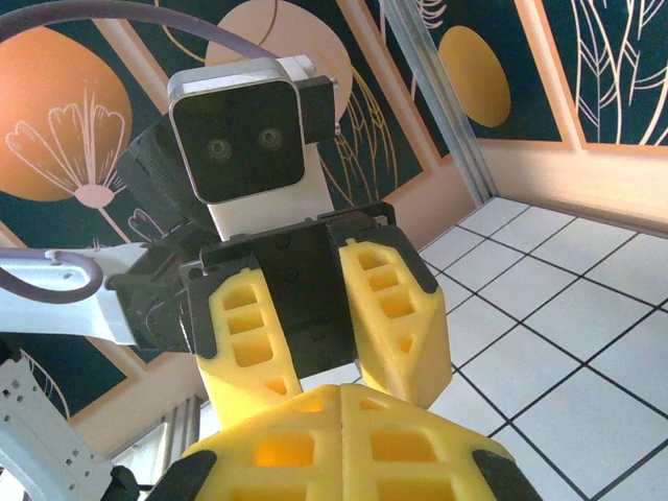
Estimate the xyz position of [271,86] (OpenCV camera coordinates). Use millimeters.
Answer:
(-21, -56, 137)

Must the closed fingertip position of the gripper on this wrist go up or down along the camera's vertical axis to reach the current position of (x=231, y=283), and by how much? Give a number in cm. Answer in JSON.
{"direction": "up", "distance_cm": 2.4}

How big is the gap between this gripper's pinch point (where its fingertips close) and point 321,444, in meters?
0.028

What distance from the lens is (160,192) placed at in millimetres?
236

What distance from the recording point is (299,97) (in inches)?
5.63

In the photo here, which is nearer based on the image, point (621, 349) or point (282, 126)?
point (282, 126)

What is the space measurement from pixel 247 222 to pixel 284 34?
2.072ft

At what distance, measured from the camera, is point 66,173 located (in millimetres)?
658

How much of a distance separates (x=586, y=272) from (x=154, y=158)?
20.69 inches

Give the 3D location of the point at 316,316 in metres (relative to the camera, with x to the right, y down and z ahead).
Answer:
(-0.007, 0.027, 0.179)

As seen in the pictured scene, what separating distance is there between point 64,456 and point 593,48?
2.417 ft

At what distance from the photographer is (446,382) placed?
0.127 m

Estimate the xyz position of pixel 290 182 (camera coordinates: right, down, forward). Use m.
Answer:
(-0.017, -0.029, 0.163)

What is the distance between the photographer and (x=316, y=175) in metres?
0.168

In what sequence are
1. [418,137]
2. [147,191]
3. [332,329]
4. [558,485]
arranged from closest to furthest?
[332,329], [147,191], [558,485], [418,137]

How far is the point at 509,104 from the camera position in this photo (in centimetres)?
64.7

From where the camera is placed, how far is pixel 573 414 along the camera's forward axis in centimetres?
39.3

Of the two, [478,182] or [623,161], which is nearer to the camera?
[623,161]

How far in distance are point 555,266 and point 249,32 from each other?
23.51 inches

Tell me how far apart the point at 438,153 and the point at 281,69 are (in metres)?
0.730

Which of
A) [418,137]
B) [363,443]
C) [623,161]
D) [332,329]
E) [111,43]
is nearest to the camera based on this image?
[363,443]

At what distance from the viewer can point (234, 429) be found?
0.070 m

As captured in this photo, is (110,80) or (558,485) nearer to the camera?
(558,485)

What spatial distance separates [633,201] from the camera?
547 mm

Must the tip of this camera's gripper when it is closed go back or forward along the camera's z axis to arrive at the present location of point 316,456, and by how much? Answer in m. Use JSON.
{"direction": "back", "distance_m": 0.030}

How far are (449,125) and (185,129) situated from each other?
2.413ft

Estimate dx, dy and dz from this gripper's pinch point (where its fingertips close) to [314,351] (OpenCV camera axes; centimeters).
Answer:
(-1.0, 0.8, 8.8)
